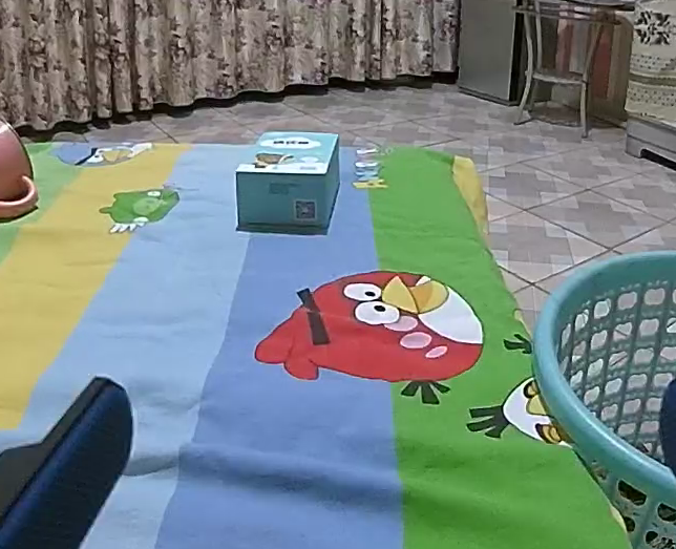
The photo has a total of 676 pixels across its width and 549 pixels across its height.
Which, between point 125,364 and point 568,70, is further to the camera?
point 568,70

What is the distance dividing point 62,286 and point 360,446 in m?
0.249

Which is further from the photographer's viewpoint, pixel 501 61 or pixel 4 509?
pixel 501 61

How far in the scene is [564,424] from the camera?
0.947 ft

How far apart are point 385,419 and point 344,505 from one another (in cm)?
6.0

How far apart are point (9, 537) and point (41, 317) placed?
34.5 cm

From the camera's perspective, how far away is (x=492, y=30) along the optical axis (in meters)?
2.814

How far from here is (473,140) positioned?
2.368m

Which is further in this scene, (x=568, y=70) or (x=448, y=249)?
(x=568, y=70)

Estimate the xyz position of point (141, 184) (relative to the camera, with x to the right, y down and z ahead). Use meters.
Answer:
(-0.185, -0.081, 0.582)

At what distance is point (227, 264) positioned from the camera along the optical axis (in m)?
0.452

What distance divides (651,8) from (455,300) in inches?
80.72

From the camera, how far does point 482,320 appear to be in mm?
385

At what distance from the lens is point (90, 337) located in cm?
36.6

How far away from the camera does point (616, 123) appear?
2537 mm

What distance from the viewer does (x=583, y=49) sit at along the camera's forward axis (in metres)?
2.553

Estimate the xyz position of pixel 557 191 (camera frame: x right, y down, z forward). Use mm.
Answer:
(674, -247, 1895)
